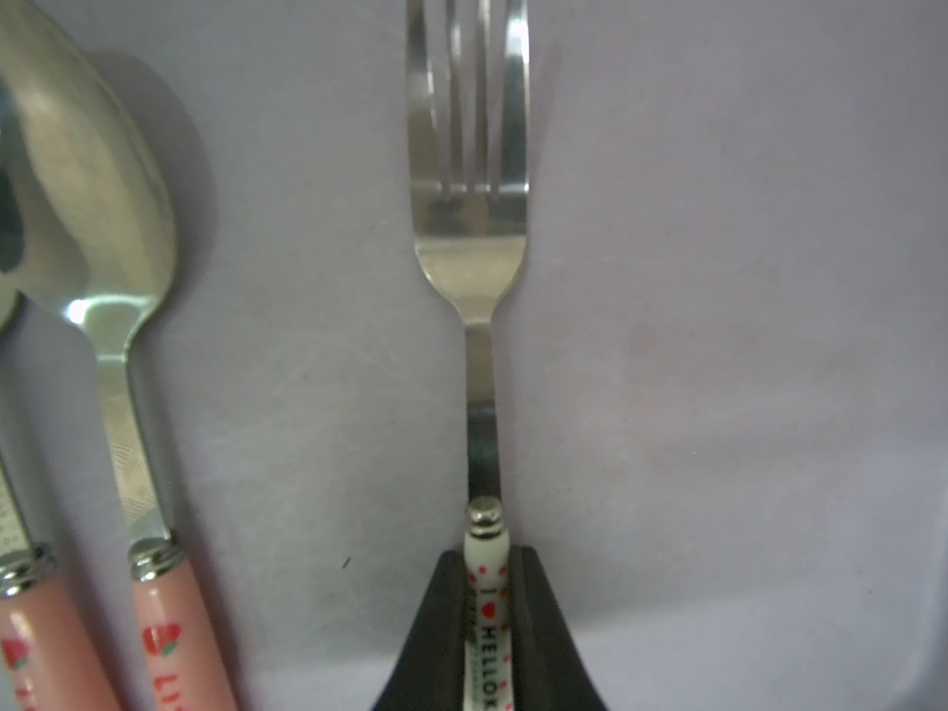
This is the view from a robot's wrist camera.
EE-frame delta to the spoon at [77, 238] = 7.6 centimeters to the left; 7.2 centimeters up; 1.1 centimeters forward
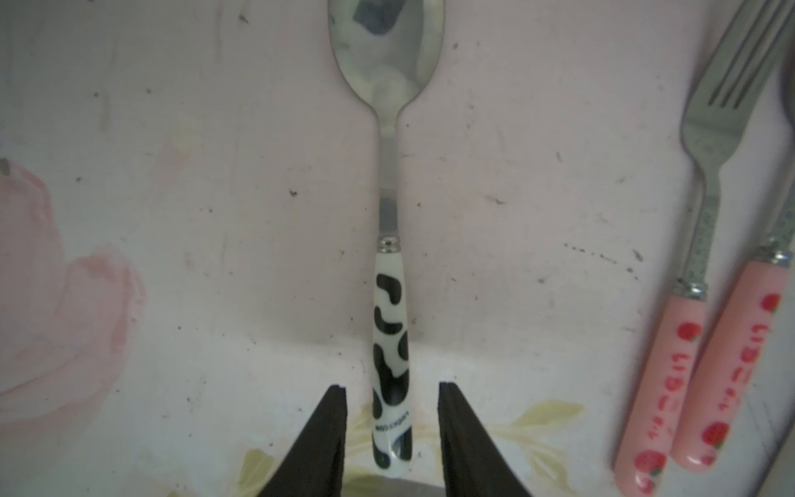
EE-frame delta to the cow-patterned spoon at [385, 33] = 0.3 centimeters to the left; 10.5 centimeters up; 5.6 centimeters forward
